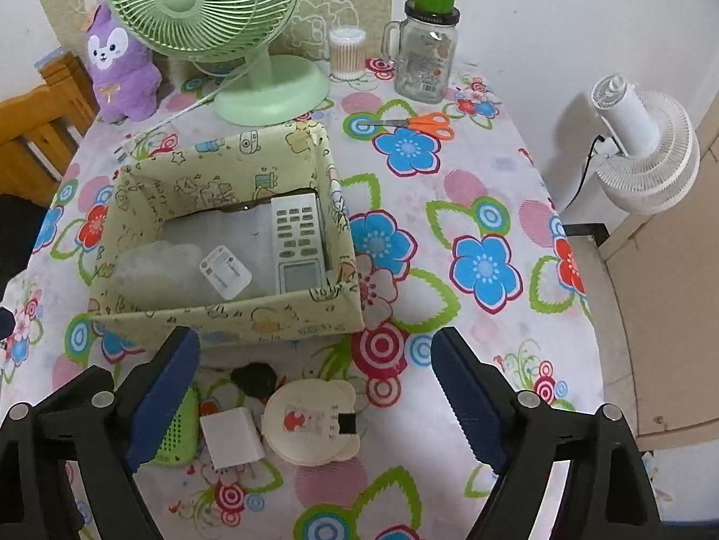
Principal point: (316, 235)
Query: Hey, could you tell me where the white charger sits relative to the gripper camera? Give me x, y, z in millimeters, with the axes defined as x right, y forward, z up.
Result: (-63, 214, -150)
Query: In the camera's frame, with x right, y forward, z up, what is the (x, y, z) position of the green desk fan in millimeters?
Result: (-99, 228, 220)
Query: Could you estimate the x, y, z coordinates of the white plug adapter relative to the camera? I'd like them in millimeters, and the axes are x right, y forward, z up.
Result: (-68, 242, -23)
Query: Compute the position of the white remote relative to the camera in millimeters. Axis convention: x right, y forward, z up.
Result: (-14, 290, 1)
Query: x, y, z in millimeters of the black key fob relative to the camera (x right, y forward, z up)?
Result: (-49, 257, -113)
